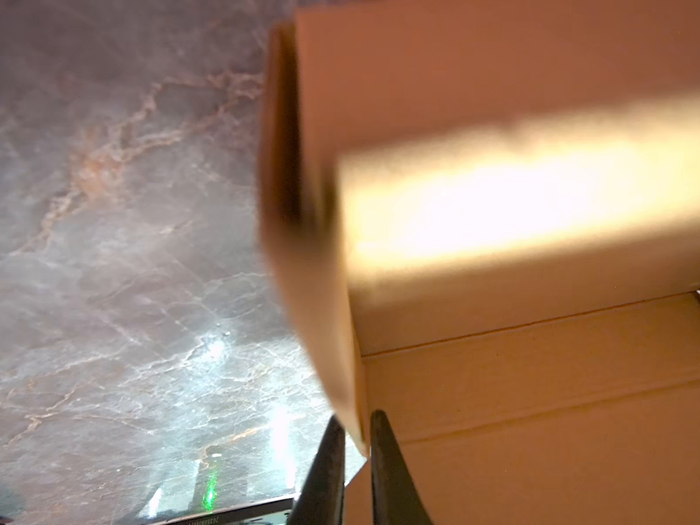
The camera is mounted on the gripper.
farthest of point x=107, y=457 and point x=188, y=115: point x=107, y=457
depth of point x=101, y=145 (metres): 0.075
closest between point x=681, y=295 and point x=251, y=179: point x=251, y=179
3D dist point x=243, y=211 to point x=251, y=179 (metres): 0.011
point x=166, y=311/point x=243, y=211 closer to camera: point x=243, y=211
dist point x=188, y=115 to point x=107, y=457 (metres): 0.231
